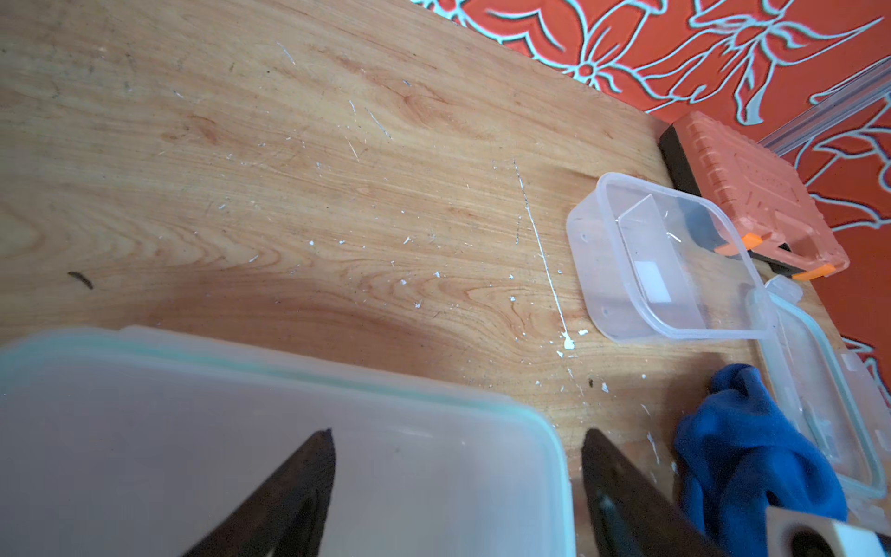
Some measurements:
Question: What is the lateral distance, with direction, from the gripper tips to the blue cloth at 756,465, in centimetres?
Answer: 21 centimetres right

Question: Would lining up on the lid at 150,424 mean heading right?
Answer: nope

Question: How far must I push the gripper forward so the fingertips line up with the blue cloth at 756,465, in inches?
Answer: 3 inches

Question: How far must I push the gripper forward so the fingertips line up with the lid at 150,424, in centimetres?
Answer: 3 centimetres

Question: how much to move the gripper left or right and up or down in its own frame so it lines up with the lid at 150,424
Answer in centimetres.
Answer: 13 centimetres left; 3 centimetres down

